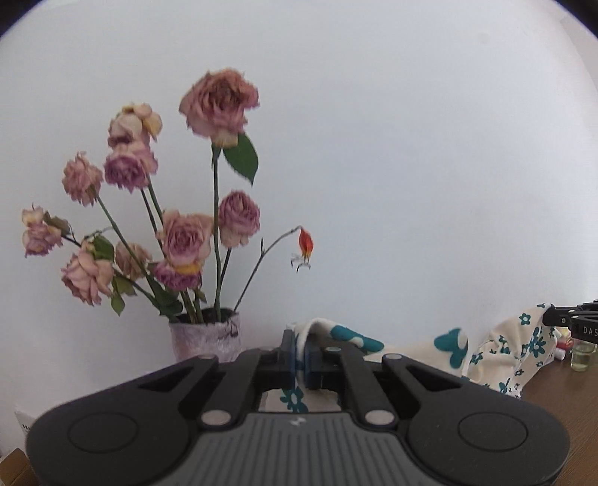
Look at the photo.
- Could you estimate how far the spot at 472,336 is from the camera (inches)? Round it.
- Roughly 22 inches.
- Is the spot at 388,369 in front of the spot at 487,156, as seen from the camera? (yes/no)
- Yes.
- Camera-to-spot at 305,279 range (inches)? Round it.
- Roughly 21 inches.
- Could you estimate how far the spot at 173,247 is from the camera (inches)? Round it.
- Roughly 12 inches.
- How far away does the spot at 67,327 sit from the point where this was shot (inches)? Round it.
- Roughly 20 inches.
- Depth reading at the spot at 501,79 (inches)? Round it.
- Roughly 21 inches.
- How much distance lies between the spot at 501,79 and the spot at 487,156, point to point (inches)? Round it.
- Roughly 13 inches.
- How far is the spot at 388,369 from the spot at 472,336 (inches)? Round it.
- Roughly 25 inches.
